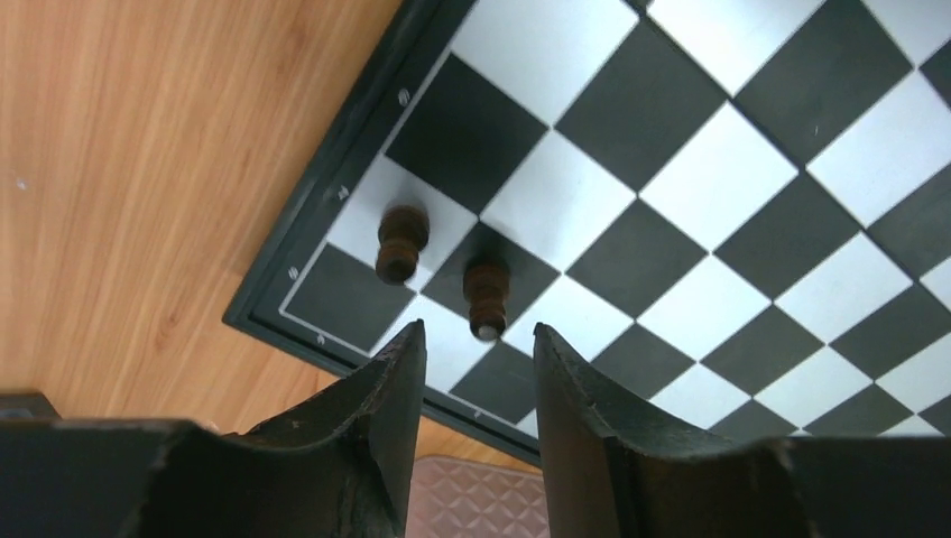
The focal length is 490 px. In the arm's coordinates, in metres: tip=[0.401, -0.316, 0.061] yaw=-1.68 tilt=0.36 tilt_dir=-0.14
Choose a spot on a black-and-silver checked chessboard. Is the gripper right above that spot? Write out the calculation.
Black-and-silver checked chessboard: at (684, 148)
Going straight down, the gripper lands at: (479, 330)
Gap right in the picture ~ 0.060 m
Gap up in the picture ~ 0.052 m
Picture right, in the arm's axes = (cos(yaw), sin(yaw)) = (cos(-1.68), sin(-1.68)) = (-0.109, -0.994)
Picture up, in the arm's axes = (-sin(yaw), cos(yaw)) = (0.994, -0.109)
Move = gap right * picture right + gap up * picture up = 0.060 * (-0.109, -0.994) + 0.052 * (0.994, -0.109) = (0.045, -0.065) m
Goal = tip + move = (0.401, -0.316) + (0.045, -0.065) = (0.446, -0.381) m
Length of the move = sqrt(0.045**2 + (-0.065)**2) = 0.079 m
Lined up (within 0.02 m)? 0.079 >= 0.02, so no
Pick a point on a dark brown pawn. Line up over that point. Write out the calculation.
Dark brown pawn: at (404, 224)
Going straight down, the gripper lands at: (479, 330)
Gap right in the picture ~ -0.023 m
Gap up in the picture ~ 0.029 m
Picture right, in the arm's axes = (cos(yaw), sin(yaw)) = (cos(-1.68), sin(-1.68)) = (-0.109, -0.994)
Picture up, in the arm's axes = (-sin(yaw), cos(yaw)) = (0.994, -0.109)
Move = gap right * picture right + gap up * picture up = -0.023 * (-0.109, -0.994) + 0.029 * (0.994, -0.109) = (0.031, 0.020) m
Goal = tip + move = (0.401, -0.316) + (0.031, 0.020) = (0.432, -0.296) m
Length of the move = sqrt(0.031**2 + 0.020**2) = 0.037 m
Lined up before the move (within 0.02 m)? 0.037 >= 0.02, so no
